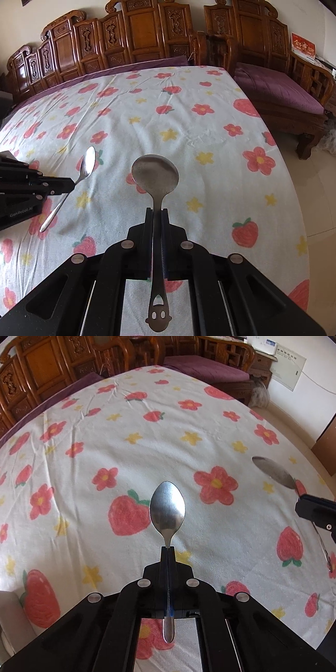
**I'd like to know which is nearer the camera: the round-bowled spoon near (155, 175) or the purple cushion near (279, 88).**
round-bowled spoon

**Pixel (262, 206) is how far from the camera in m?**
0.173

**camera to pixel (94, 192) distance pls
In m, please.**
0.204

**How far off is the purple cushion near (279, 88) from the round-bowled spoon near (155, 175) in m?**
0.818

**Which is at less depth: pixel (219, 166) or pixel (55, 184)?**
pixel (55, 184)

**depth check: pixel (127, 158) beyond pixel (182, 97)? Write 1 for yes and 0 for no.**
0

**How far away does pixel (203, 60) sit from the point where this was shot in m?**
0.534

